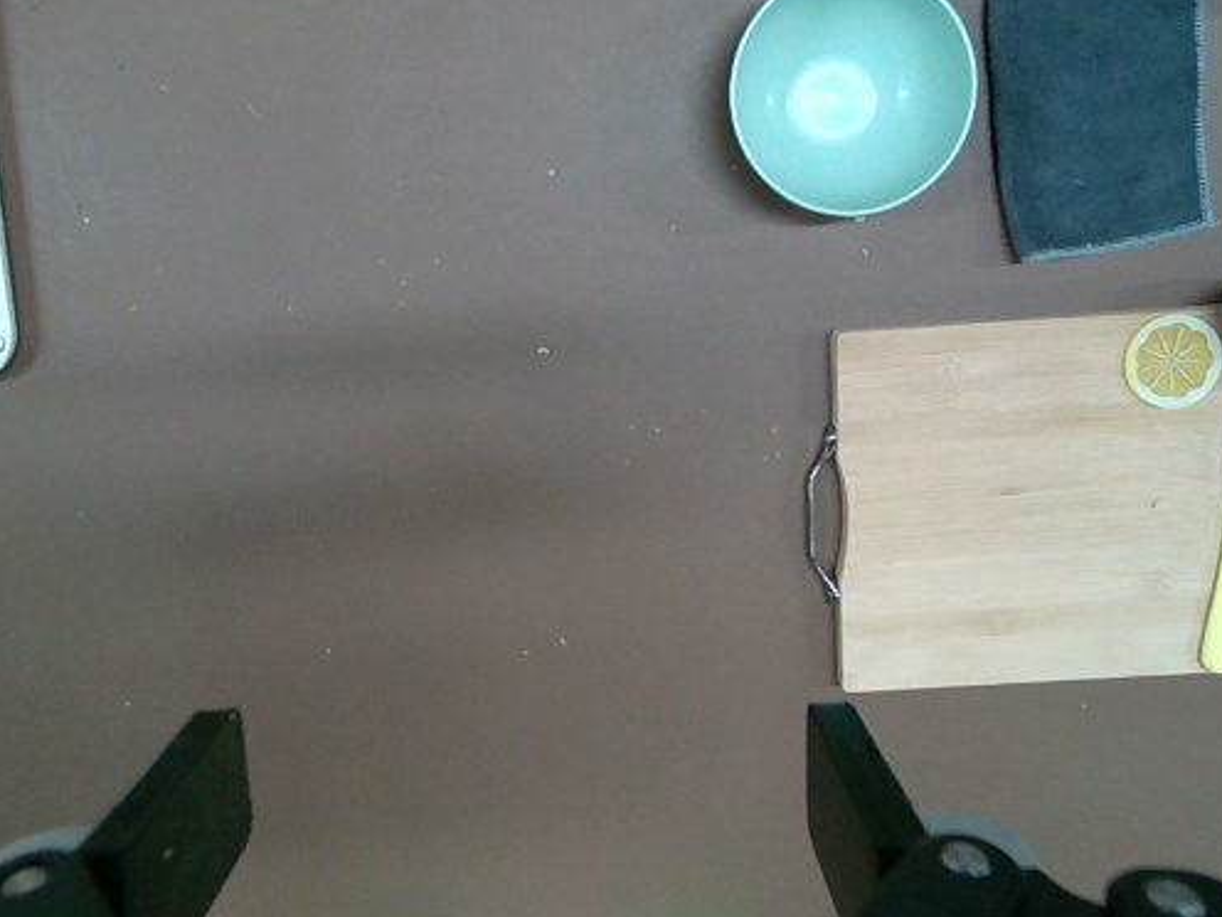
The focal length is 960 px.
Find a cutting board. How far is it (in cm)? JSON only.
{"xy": [1033, 516], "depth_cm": 59.8}
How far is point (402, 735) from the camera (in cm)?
64.2
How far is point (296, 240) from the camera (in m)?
0.584
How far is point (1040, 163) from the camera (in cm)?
56.6
